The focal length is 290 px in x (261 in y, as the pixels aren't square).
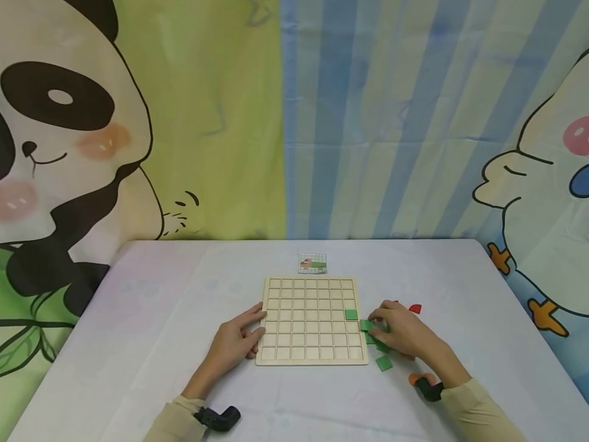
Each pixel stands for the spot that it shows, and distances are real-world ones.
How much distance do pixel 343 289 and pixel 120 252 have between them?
579mm

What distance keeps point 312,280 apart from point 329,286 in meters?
0.044

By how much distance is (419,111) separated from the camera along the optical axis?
0.559 m

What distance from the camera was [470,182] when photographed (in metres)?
0.692

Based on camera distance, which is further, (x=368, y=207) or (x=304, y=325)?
(x=368, y=207)

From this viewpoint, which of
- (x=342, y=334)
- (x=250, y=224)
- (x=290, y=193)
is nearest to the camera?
(x=342, y=334)

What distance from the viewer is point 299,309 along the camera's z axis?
0.647 m

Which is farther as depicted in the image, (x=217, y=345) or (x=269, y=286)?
(x=269, y=286)

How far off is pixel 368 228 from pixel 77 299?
27.12 inches

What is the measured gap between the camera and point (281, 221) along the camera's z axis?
2.502ft

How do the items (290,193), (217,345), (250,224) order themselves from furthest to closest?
(250,224) → (290,193) → (217,345)

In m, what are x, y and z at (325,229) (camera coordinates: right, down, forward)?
(0.085, 0.027, 0.786)

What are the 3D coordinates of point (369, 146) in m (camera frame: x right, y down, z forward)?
(0.161, -0.176, 0.604)

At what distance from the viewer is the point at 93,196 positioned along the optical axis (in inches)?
24.82

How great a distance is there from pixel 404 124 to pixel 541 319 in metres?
0.598

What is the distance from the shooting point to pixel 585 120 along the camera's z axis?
0.552m

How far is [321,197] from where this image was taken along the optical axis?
2.276 ft

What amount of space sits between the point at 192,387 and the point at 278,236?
17.13 inches

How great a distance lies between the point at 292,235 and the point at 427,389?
0.486m

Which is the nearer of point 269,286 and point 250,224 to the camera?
point 269,286

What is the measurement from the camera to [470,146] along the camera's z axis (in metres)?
0.625

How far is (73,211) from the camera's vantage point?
1.988 feet

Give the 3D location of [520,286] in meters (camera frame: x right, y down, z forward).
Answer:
(0.579, 0.185, 0.694)
